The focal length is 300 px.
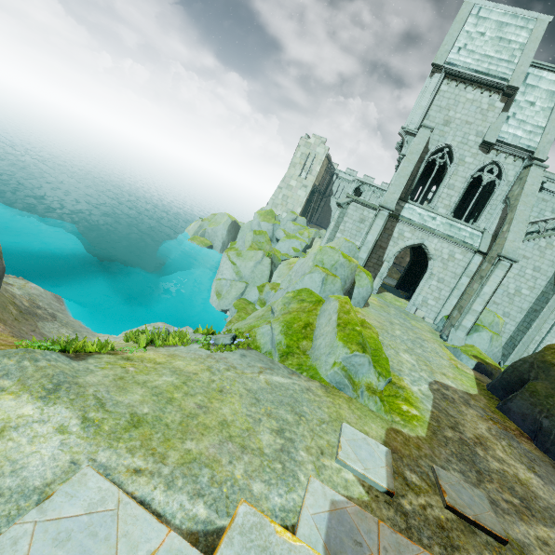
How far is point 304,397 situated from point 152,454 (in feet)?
11.2

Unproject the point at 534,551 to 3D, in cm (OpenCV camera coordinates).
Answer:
(447, 476, 517)

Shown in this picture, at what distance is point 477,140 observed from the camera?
1992 cm

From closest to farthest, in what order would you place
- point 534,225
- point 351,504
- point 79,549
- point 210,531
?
point 79,549 < point 210,531 < point 351,504 < point 534,225

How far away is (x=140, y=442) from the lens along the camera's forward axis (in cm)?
400

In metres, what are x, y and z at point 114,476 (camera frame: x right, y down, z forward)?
(-1.91, 2.32, 3.49)

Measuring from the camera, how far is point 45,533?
2.66 metres

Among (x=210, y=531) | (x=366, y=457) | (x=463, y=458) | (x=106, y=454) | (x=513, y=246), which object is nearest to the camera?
(x=210, y=531)

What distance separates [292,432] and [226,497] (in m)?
1.78

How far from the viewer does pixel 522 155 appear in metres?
19.2

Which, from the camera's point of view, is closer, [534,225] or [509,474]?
[509,474]

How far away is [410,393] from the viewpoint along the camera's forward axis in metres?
9.31

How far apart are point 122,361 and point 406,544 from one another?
5509 mm

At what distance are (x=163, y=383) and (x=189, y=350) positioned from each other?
187 centimetres

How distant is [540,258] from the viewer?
20273 millimetres

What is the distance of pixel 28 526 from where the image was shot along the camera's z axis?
2653 millimetres

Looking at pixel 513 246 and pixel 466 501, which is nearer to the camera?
pixel 466 501

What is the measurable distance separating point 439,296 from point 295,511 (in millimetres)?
20690

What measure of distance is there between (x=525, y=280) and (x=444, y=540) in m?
22.2

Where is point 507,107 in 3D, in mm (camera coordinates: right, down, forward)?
(15223, -11222, 19612)

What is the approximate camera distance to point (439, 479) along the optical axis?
567 cm

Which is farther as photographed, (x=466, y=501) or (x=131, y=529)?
(x=466, y=501)

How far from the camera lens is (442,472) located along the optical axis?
5.91 meters
